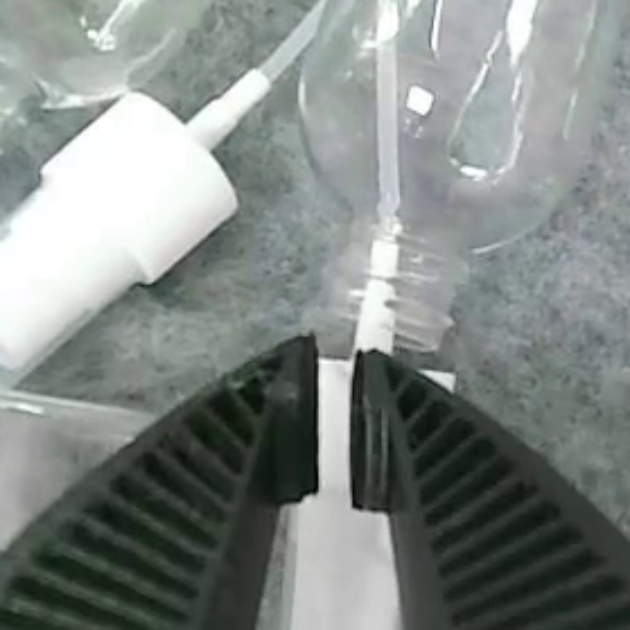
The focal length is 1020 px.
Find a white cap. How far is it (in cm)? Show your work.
Pixel: (134, 193)
Edges: (34, 197), (117, 295)
Size in pixels = √((117 − 34)² + (295 − 197)²) = 128 px
True size ≈ 1.7 cm
Depth = focal length × true size / size in pixels = 1020 × 1.7 / 128 = 13.5 cm
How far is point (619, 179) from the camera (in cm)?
17.1
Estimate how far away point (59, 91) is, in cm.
16.1
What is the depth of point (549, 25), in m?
0.173
